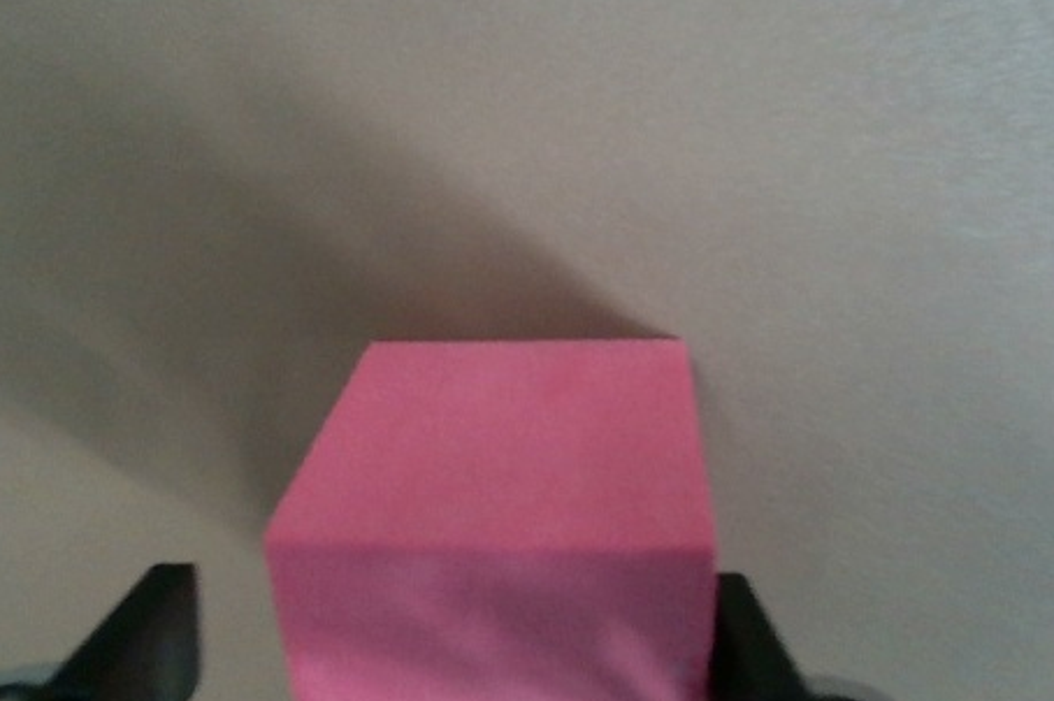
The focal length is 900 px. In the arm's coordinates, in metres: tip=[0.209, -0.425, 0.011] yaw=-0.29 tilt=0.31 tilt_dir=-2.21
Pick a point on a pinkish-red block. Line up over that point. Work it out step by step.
Pinkish-red block: at (491, 537)
Going straight down, the gripper lands at: (450, 621)
Offset right in the picture ≈ 0.013 m
Offset up in the picture ≈ 0.045 m
Picture right, in the arm's axes = (cos(yaw), sin(yaw)) = (cos(-0.29), sin(-0.29)) = (0.958, -0.286)
Picture up, in the arm's axes = (-sin(yaw), cos(yaw)) = (0.286, 0.958)
Move = offset right × picture right + offset up × picture up = 0.013 × (0.958, -0.286) + 0.045 × (0.286, 0.958) = (0.025, 0.039) m
Target = tip + move = (0.209, -0.425) + (0.025, 0.039) = (0.234, -0.386) m
Length of the move = √(0.025² + 0.039²) = 0.046 m
Lined up before moving (within 0.02 m)? 0.046 ≥ 0.02, so no
